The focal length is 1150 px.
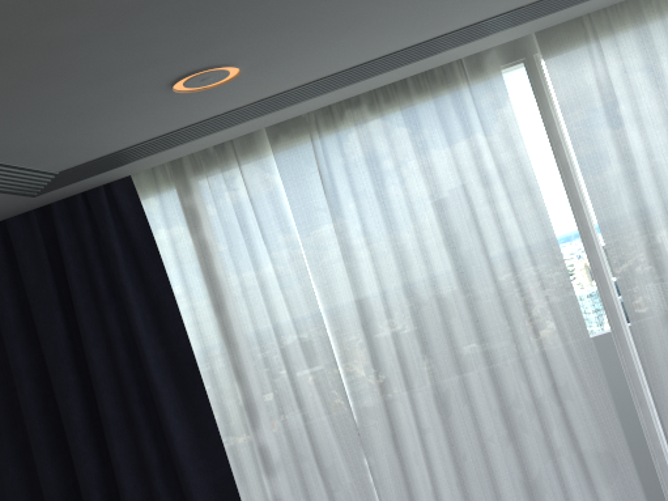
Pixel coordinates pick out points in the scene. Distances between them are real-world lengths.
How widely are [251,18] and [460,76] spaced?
1695 millimetres

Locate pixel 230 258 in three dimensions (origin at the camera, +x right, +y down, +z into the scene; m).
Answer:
(-0.47, 0.04, 5.35)

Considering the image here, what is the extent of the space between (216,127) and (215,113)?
23cm

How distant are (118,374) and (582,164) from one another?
2303 millimetres

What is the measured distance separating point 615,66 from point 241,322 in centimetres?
203

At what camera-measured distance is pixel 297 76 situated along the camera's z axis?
14.7 feet

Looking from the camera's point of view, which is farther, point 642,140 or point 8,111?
point 642,140

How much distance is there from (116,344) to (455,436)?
5.25 ft

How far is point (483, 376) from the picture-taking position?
16.6 feet

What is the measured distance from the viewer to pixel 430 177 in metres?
5.07

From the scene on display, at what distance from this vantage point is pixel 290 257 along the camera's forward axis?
5.25m

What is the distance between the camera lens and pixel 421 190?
204 inches

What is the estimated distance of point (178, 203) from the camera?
5440mm

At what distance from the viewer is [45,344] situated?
542 centimetres

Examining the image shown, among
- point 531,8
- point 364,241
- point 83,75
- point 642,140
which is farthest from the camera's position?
point 364,241

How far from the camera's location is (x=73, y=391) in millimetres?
5396

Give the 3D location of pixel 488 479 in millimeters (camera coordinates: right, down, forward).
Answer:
(674, 998, 5018)

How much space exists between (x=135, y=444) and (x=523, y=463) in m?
1.77

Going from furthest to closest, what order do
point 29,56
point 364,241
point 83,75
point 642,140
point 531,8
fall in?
point 364,241 > point 642,140 > point 531,8 > point 83,75 > point 29,56

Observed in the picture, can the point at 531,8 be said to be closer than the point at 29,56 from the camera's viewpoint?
No

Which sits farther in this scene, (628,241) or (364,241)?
(364,241)

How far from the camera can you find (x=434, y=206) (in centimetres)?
507

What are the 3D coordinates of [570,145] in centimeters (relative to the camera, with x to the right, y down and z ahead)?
(106, -47, 513)
